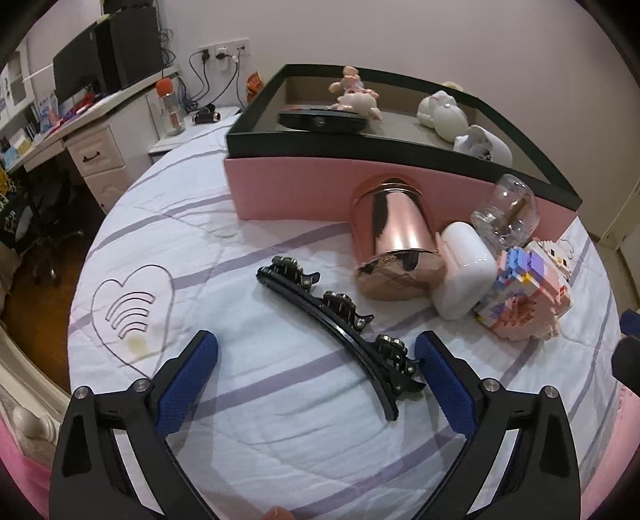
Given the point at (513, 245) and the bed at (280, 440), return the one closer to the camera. bed at (280, 440)
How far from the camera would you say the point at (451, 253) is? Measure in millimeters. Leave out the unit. 106
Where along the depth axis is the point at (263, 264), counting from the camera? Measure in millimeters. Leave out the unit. 130
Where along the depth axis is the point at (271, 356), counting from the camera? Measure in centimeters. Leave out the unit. 10.2
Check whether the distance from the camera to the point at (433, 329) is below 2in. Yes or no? no
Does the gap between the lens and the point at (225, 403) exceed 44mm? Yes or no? yes
